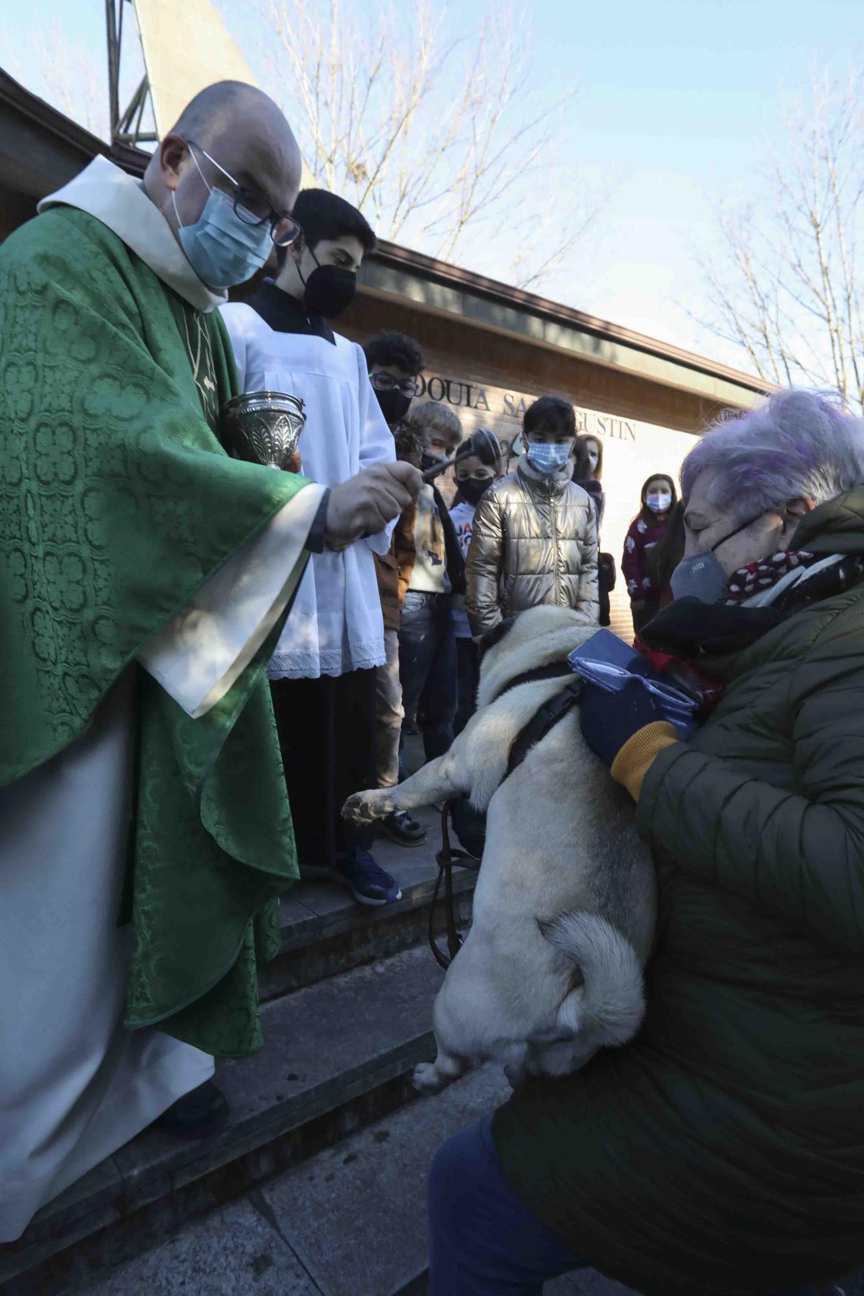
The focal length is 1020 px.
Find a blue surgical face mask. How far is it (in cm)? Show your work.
Location: (223, 242)
Opposite edges: (173, 190), (251, 277)
Size in the image = √((251 − 173)² + (277 − 190)²) = 117 px
Real size ≈ 14.6 cm
Distance from the camera = focal length × real size ÷ size in the image = 1020 × 14.6 ÷ 117 = 127.3 cm
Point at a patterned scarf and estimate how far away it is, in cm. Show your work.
Location: (764, 574)
Opposite edges: (725, 599), (813, 553)
Size in the image = √((813 − 725)² + (599 − 553)²) = 99 px
Real size ≈ 9.8 cm
Distance from the camera = focal length × real size ÷ size in the image = 1020 × 9.8 ÷ 99 = 101.0 cm
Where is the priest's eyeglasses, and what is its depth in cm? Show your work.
Location: (256, 206)
Opposite edges: (186, 141), (293, 241)
Size in the image = √((293 − 186)² + (241 − 141)²) = 146 px
Real size ≈ 18.5 cm
Distance from the camera = focal length × real size ÷ size in the image = 1020 × 18.5 ÷ 146 = 129.2 cm
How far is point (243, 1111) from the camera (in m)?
1.424
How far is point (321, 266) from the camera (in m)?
1.800
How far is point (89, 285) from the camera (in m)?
1.143
